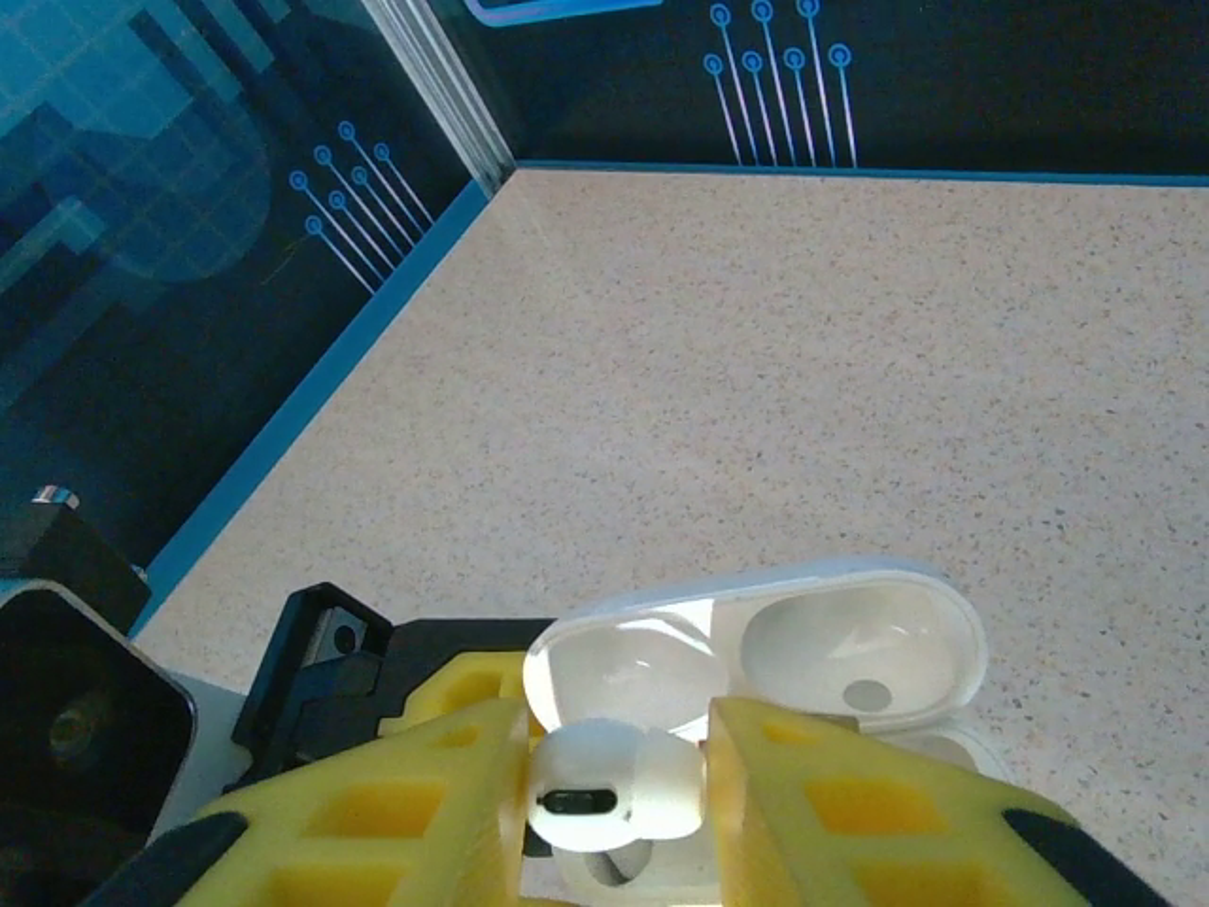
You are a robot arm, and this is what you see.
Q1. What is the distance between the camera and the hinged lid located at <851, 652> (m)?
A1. about 0.087 m

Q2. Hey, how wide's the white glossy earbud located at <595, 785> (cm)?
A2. about 1.4 cm

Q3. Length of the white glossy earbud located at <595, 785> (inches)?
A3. about 0.8 in

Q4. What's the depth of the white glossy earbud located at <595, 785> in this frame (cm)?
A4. about 8.3 cm

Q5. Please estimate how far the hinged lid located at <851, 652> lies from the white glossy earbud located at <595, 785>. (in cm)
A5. about 3.3 cm

